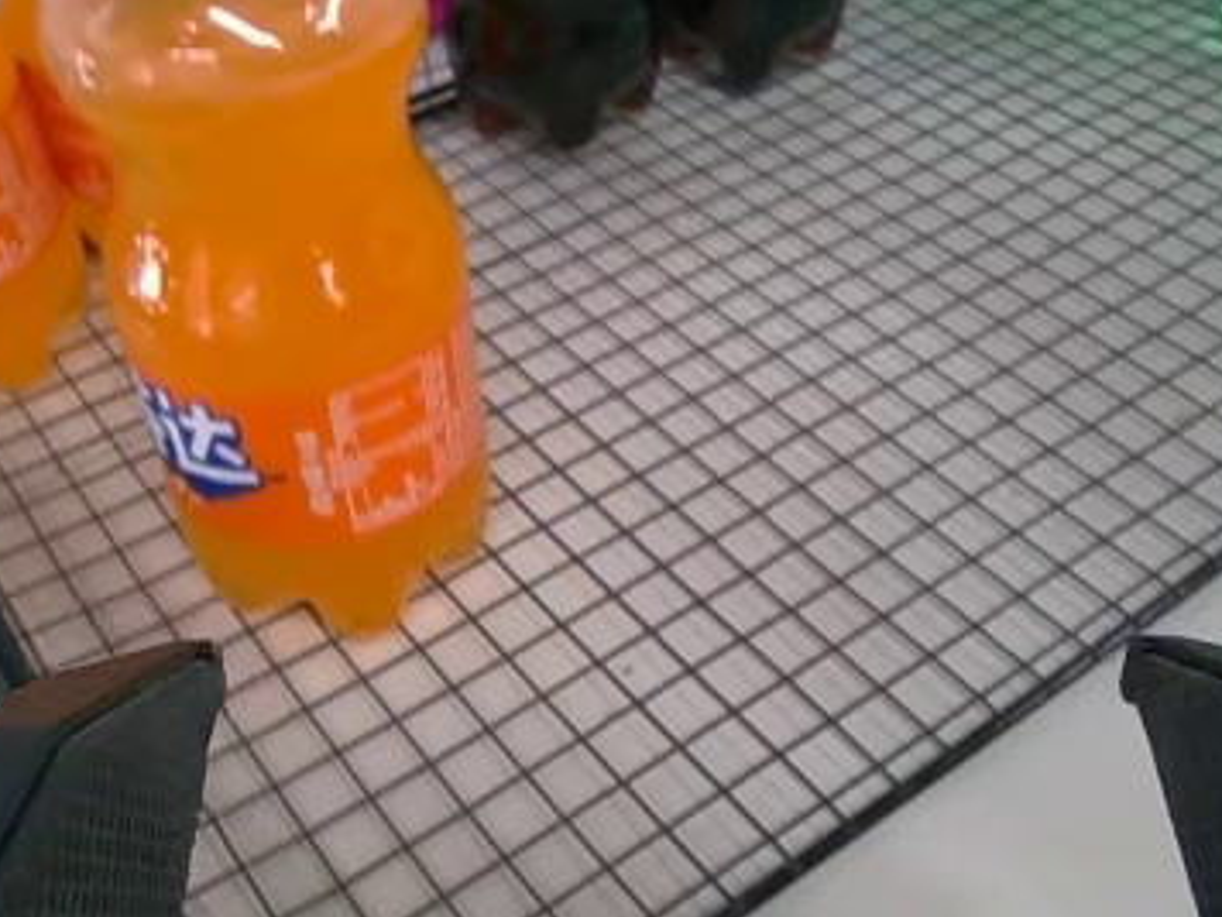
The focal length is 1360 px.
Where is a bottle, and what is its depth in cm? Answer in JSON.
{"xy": [235, 25], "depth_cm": 18.8}
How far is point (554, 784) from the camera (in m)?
0.248
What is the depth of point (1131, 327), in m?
0.322
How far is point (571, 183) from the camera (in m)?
0.374
